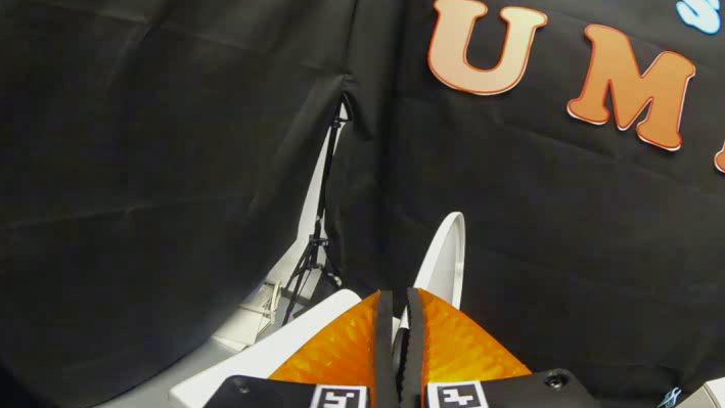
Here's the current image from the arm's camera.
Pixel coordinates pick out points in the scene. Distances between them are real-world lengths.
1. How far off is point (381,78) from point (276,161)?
47.8 centimeters.
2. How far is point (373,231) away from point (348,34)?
85.8 centimeters.
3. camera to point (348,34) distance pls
100.2 centimeters.
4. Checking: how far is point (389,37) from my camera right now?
97.6 centimeters.
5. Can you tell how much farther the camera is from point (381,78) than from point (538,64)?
29.9 centimeters.
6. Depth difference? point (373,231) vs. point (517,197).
43.1 centimeters.
